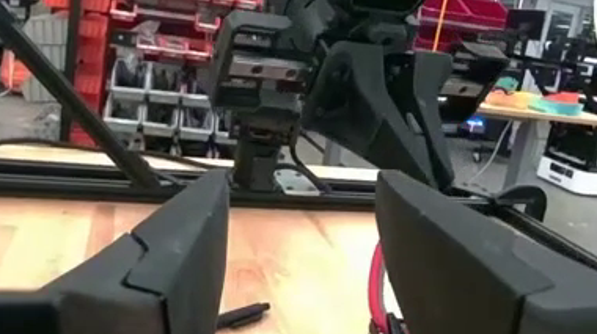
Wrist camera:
> How much further along its pointing direction must the tool tip go to reach the level of the black pen? Report lengths in centimeters. Leave out the unit.
22.3
> Based on the hand-eye camera, up or down to aim at the black pen?
down
> Relative to my gripper, is the black pen on the left or the right?
left
